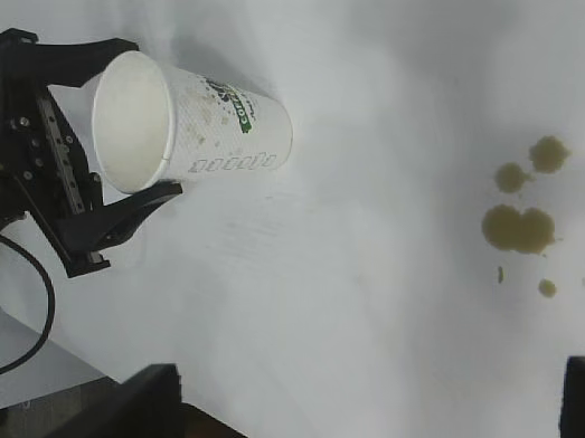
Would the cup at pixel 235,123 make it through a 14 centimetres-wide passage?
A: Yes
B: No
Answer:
A
